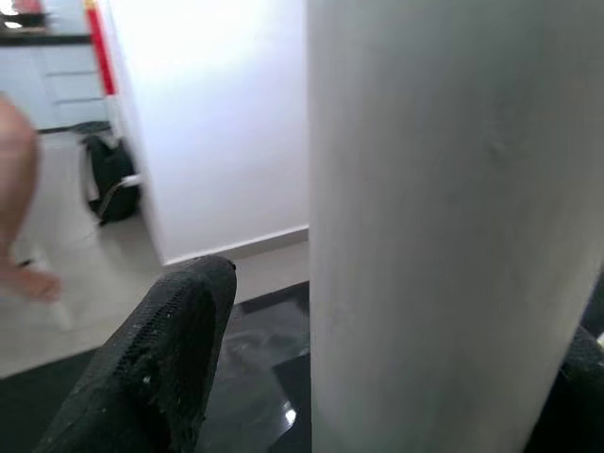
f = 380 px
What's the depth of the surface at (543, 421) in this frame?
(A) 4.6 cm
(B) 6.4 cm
B
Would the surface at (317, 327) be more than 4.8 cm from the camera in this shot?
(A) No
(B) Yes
B
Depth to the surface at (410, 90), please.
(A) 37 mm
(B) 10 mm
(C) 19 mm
A
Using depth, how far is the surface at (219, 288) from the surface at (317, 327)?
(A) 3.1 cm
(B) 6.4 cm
A
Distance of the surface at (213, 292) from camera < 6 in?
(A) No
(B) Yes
B
